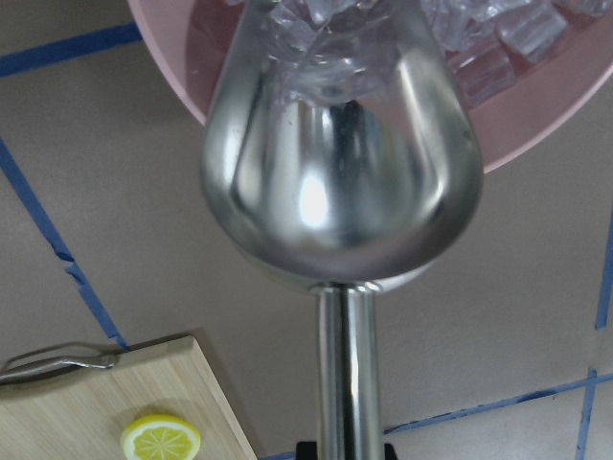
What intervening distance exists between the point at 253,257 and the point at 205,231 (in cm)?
17.0

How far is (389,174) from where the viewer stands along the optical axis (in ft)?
0.472

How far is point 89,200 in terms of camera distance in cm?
28.5

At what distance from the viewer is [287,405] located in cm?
40.4

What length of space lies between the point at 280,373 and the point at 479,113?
0.269m

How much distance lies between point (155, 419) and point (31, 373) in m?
0.103

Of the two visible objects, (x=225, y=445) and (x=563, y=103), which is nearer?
(x=563, y=103)

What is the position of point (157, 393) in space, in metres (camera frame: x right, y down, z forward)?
(-0.121, 0.133, 0.358)

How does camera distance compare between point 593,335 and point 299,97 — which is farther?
point 593,335

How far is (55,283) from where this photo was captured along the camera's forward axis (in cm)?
31.3

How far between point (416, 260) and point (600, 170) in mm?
253

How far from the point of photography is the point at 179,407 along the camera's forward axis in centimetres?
36.9

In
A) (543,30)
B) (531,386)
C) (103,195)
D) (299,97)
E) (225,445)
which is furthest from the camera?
(531,386)

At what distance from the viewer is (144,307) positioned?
0.332 m

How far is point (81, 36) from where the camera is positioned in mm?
238

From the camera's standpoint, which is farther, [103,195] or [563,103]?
[103,195]

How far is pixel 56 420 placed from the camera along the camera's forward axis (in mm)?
359

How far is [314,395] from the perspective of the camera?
0.403 metres

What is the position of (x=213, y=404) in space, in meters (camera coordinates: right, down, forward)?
(-0.079, 0.148, 0.372)

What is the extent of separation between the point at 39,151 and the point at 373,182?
8.77 inches

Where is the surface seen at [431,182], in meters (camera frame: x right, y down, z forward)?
(0.041, -0.015, 0.147)

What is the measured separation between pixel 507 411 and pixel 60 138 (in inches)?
18.04

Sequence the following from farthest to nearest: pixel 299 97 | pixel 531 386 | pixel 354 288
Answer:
pixel 531 386 > pixel 299 97 > pixel 354 288
